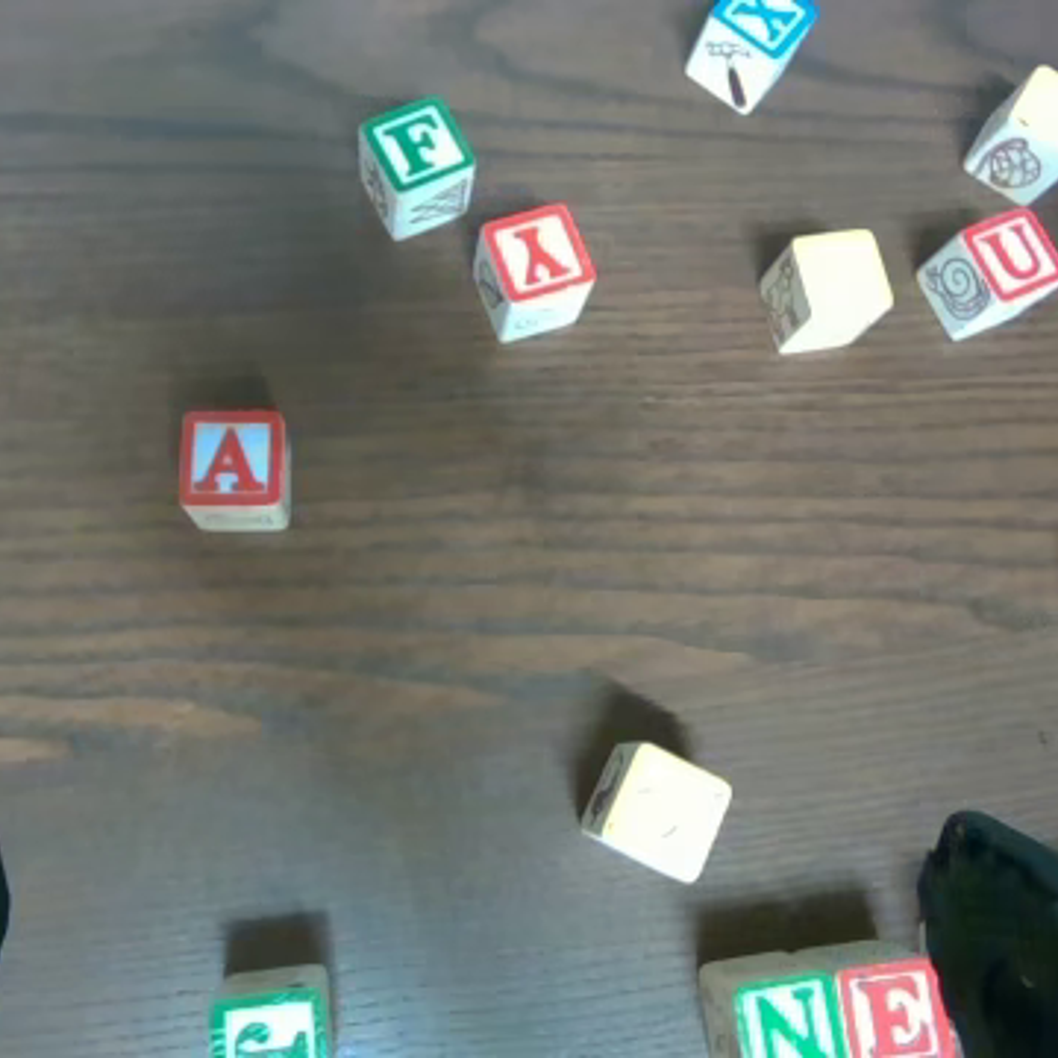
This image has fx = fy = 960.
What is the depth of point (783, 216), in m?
0.356
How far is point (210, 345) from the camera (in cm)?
32.5
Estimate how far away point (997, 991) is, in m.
0.079
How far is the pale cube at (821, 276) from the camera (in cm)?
33.4
